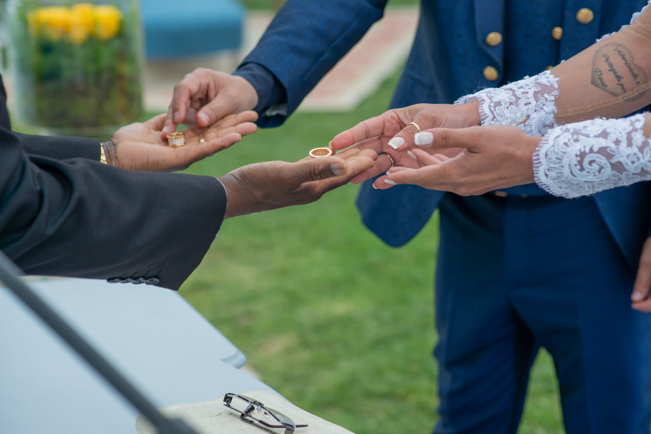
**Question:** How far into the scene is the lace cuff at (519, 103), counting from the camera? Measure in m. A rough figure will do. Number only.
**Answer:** 1.15

